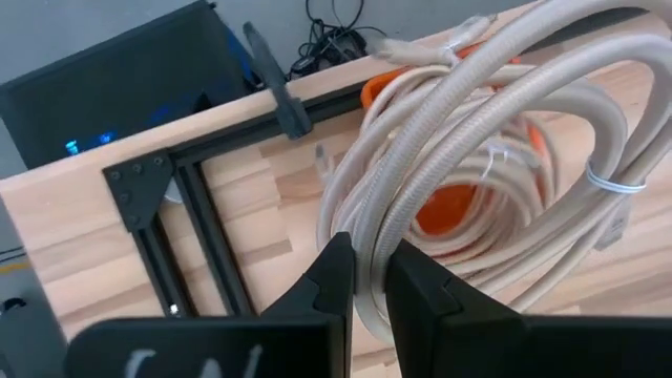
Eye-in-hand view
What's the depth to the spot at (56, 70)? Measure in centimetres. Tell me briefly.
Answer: 63.5 cm from the camera.
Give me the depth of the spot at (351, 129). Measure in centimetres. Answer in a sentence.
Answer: It's roughly 31.3 cm from the lens.
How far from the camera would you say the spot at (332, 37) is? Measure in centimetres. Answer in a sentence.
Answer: It's 109.2 cm away.
